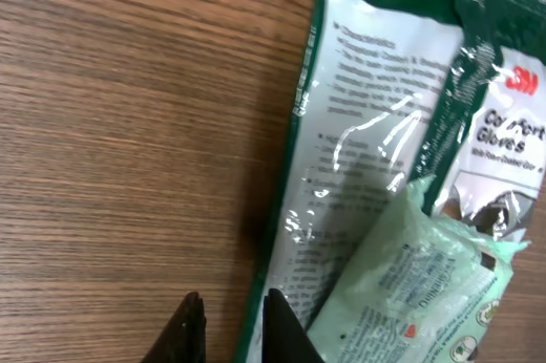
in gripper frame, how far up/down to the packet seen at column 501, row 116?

Up: 3.9 centimetres

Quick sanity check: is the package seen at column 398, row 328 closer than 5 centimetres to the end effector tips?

No

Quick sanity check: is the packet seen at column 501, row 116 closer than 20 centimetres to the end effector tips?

Yes

